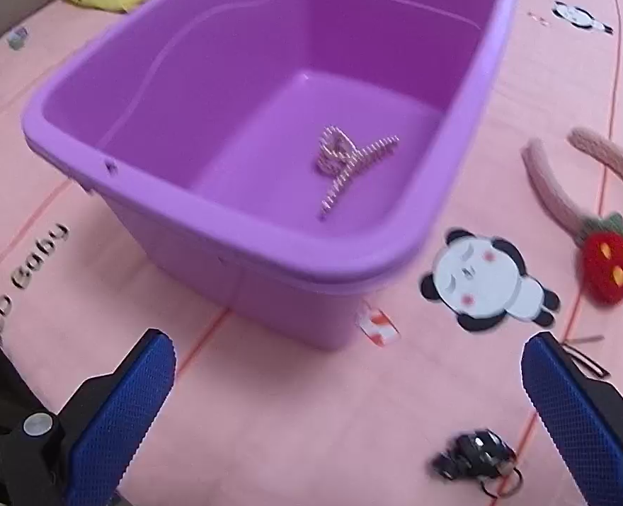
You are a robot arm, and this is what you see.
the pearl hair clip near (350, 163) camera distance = 40 centimeters
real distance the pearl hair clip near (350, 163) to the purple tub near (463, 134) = 22 centimeters
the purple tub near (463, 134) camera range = 19 centimeters
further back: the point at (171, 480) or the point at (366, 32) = the point at (366, 32)
